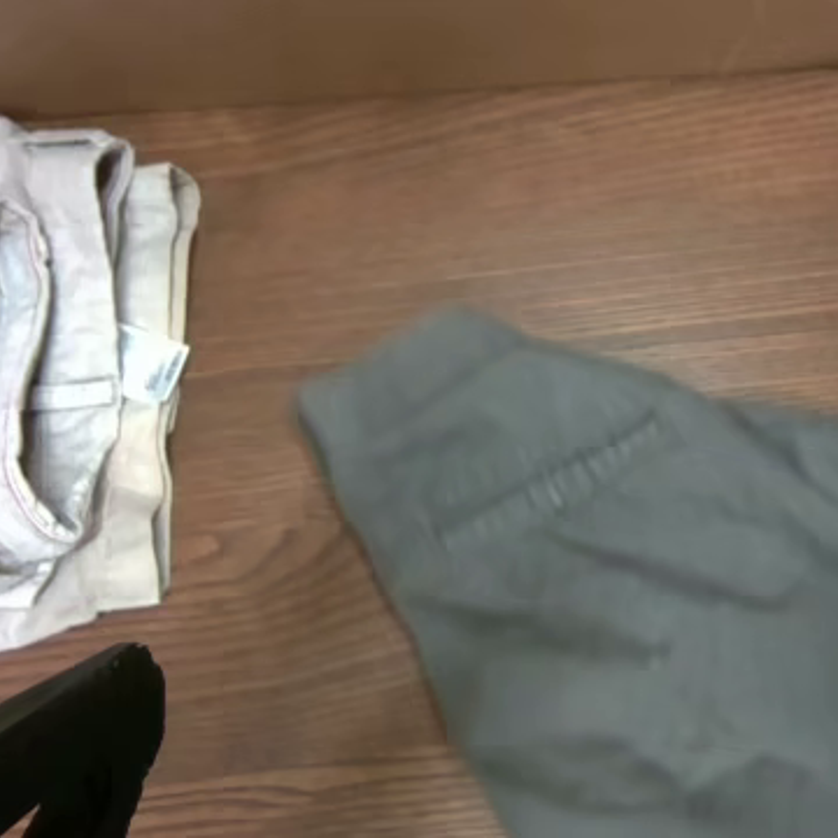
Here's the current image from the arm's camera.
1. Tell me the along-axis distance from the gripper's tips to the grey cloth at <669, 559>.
Around 270 mm forward.
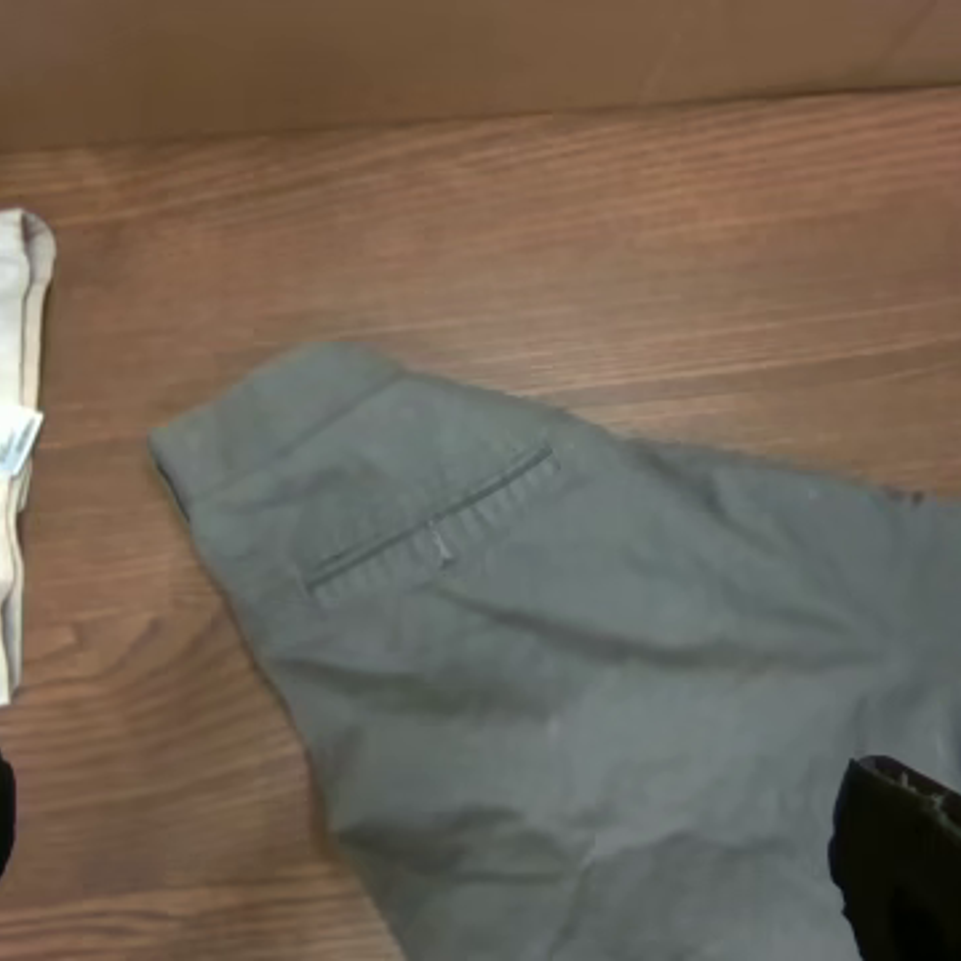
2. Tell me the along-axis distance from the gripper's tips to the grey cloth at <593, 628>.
Around 280 mm forward.
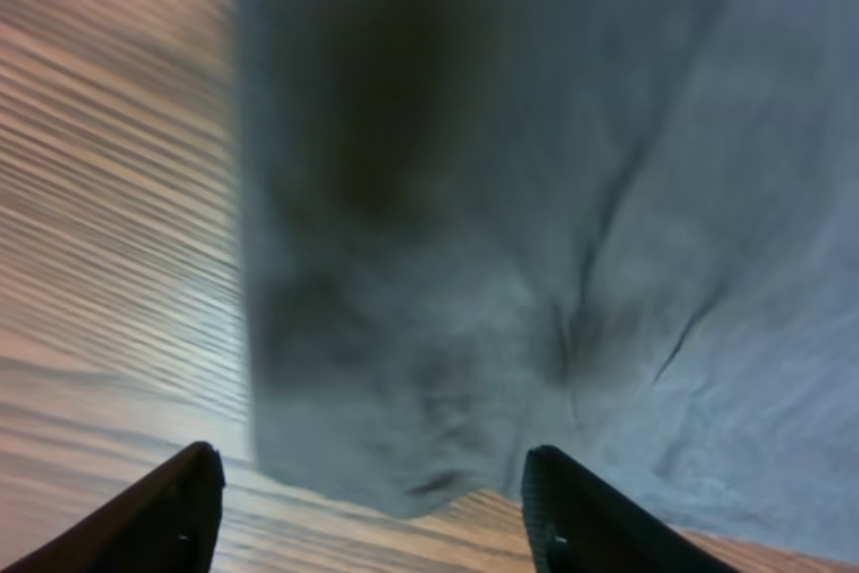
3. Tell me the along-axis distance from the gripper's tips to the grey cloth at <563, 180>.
Around 46 mm forward.
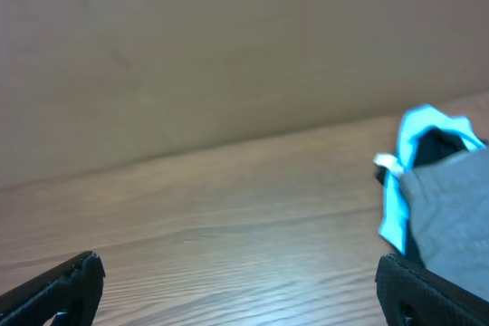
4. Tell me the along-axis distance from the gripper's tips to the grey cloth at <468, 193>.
Around 245 mm forward.
